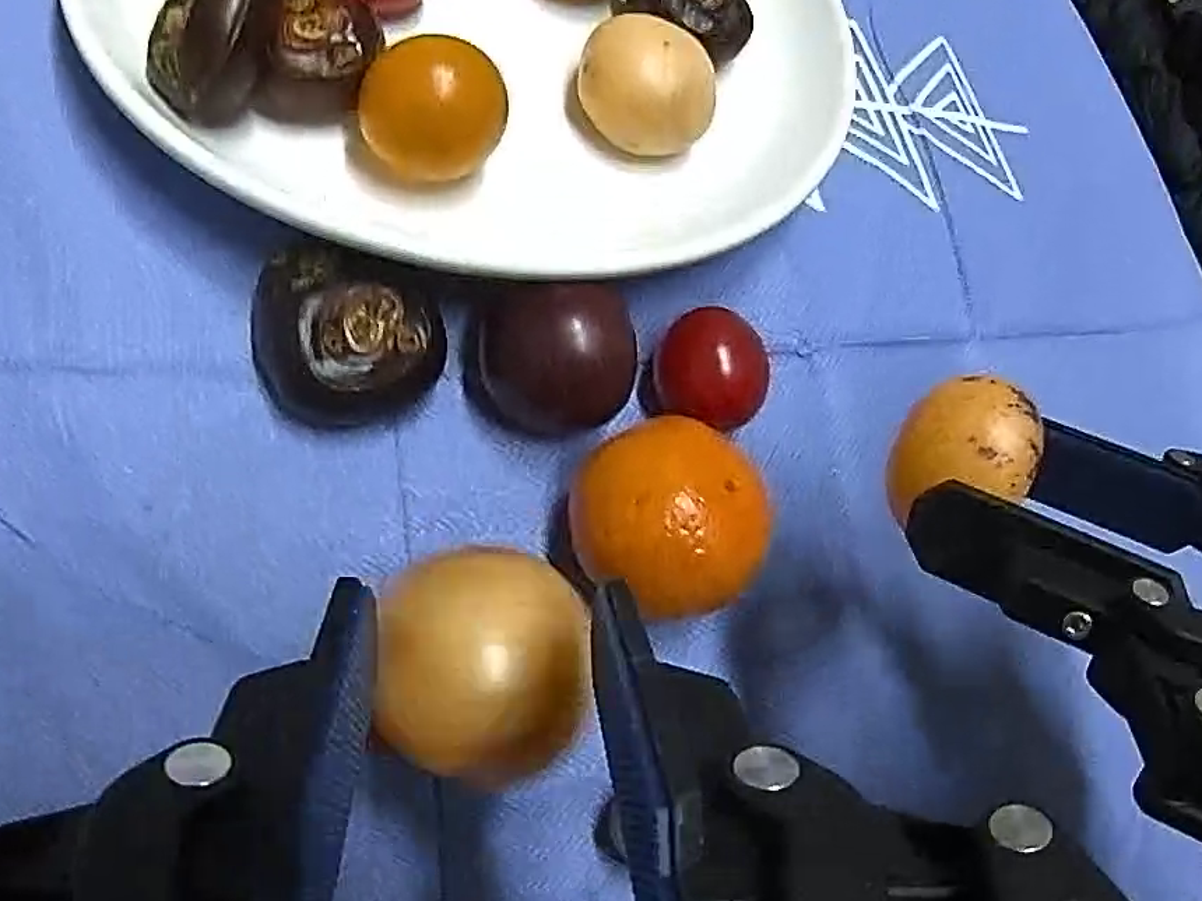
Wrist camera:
The dark brown fruit at pixel x=555, y=359 width in millimetres? Just the number. 38
What depth would a depth sensor at the camera report for the dark brown fruit at pixel x=555, y=359 in millimetres? Just the number. 194
